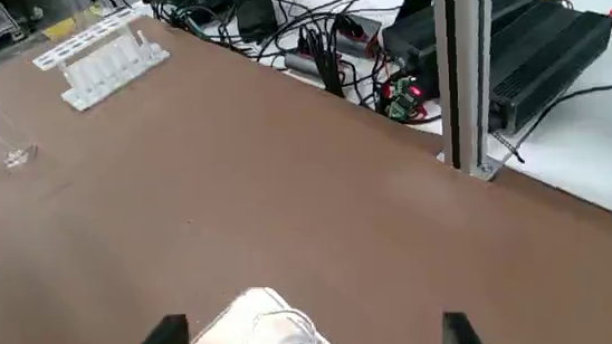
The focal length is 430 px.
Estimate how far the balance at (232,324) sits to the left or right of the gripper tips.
3.9 inches left
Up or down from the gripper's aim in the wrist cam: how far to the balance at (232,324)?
5.1 inches down
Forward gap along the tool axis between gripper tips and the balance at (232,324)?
Roughly 9.7 inches
